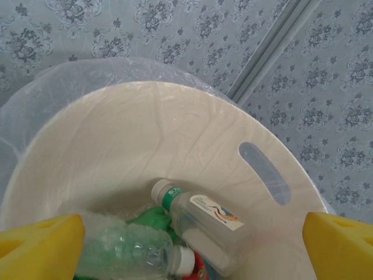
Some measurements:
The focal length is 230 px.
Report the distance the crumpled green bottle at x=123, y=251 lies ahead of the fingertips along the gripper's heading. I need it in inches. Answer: 4.0 in.
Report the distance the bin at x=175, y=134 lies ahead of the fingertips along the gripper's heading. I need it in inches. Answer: 8.2 in.
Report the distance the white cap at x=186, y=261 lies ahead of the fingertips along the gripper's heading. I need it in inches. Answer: 4.6 in.
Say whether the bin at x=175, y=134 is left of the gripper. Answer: Yep.
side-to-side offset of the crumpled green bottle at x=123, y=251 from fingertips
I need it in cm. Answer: Left 7.4 cm.
